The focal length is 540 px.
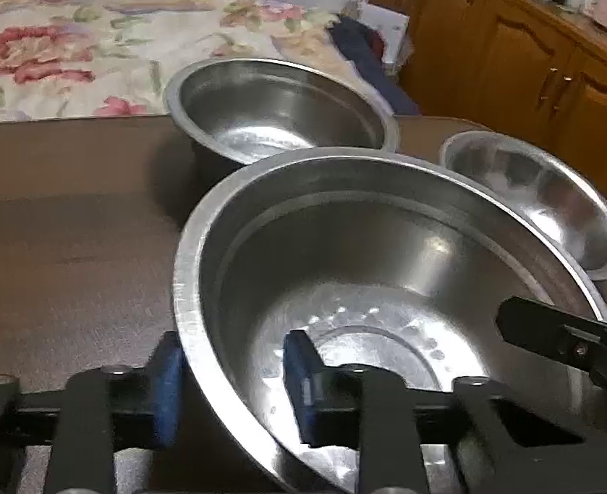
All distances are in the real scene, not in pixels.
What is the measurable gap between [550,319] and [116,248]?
181 millimetres

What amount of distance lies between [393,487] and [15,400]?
6.7 centimetres

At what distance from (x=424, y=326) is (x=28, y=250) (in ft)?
0.57

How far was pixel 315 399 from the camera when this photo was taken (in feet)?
0.33

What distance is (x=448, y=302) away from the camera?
0.737 feet

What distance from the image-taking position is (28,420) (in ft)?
0.28

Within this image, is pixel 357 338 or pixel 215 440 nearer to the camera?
pixel 215 440

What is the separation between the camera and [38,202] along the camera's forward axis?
0.781 feet

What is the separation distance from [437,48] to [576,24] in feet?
1.81

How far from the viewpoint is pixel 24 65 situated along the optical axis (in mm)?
824

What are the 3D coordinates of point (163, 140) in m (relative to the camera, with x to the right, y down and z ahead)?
(-0.081, -0.062, 0.301)

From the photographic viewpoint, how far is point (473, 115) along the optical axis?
1.58 meters

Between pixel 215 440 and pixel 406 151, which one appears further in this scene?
pixel 406 151

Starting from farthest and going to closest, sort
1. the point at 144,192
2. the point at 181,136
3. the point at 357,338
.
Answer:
the point at 181,136 → the point at 144,192 → the point at 357,338

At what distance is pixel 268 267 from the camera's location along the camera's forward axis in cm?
20.5

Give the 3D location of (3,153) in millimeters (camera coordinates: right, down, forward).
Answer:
(-163, -50, 258)

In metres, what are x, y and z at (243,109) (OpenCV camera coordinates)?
(-0.035, -0.082, 0.312)

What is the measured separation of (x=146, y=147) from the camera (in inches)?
11.52

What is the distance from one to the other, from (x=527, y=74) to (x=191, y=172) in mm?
1333

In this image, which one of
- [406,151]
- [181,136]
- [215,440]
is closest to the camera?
[215,440]

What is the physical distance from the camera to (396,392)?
9.6cm

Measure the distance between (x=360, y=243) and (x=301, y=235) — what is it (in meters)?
0.03

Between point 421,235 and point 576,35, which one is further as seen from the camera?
point 576,35
